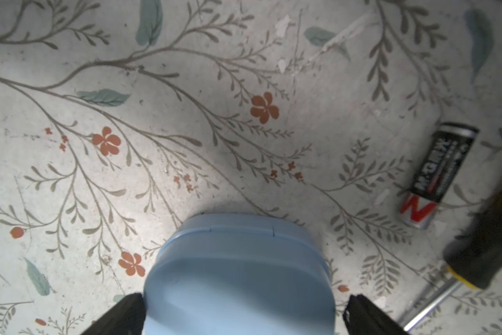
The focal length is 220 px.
How big a vertical shift, in the gripper's frame, aims the gripper at the light-blue plastic alarm @ (238, 288)?
Up by 0.4 inches

alignment move for the black cylindrical battery @ (441, 171)?
[1] left by 3.5 inches / down by 1.9 inches
[2] right by 3.5 inches / up by 1.9 inches
[3] left by 3.5 inches / up by 1.9 inches
[4] right by 3.5 inches / down by 1.9 inches
2

Along the approach direction, how far must the gripper still advance to reach the black cylindrical battery @ (441, 171)?
[1] 2.0 inches
[2] 1.1 inches
2

Distance of the light-blue plastic alarm @ (238, 288) from the lens?
[1] 7.2 inches
[2] 3.6 inches
[3] 14.3 inches
[4] 28.7 inches
2

